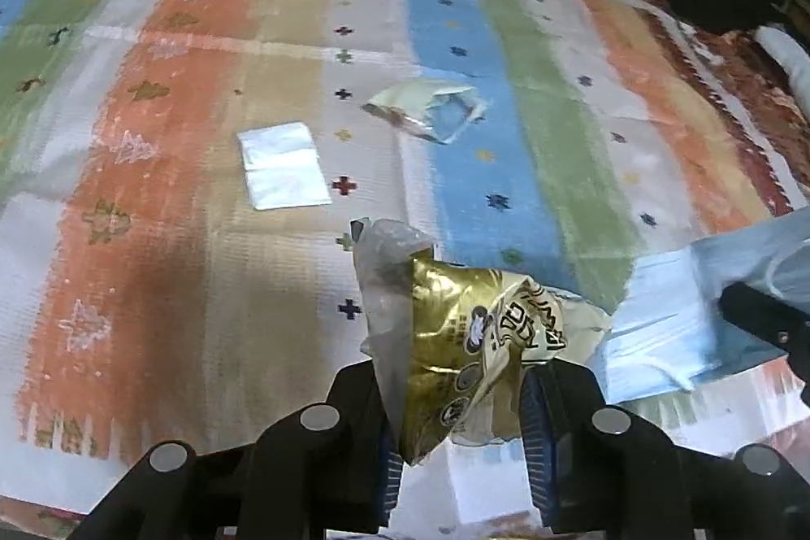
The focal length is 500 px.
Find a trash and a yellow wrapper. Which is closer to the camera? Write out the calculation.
Trash: pixel (436, 111), depth ≈ 50.9 cm
Yellow wrapper: pixel (481, 324), depth ≈ 9.2 cm
Compare the depths: 9.2 < 50.9
Closer: yellow wrapper
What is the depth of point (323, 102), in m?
0.462
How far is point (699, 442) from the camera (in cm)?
36.8
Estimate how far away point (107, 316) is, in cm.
26.6
